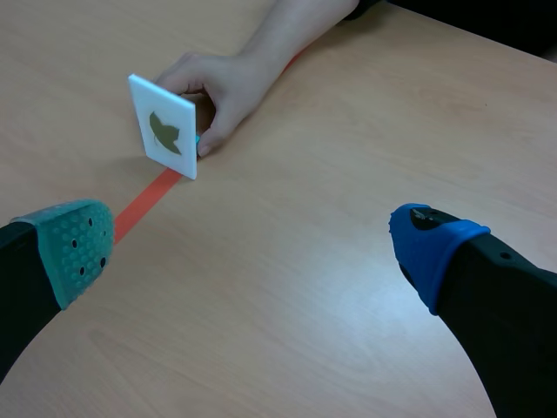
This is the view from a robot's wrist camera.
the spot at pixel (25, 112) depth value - 0.38 m.
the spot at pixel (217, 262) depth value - 0.31 m.
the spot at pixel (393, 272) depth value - 0.32 m.
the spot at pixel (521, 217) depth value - 0.36 m.
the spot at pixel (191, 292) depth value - 0.29 m.
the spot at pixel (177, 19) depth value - 0.50 m.
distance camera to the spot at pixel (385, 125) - 0.42 m.
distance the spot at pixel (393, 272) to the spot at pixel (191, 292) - 0.19 m.
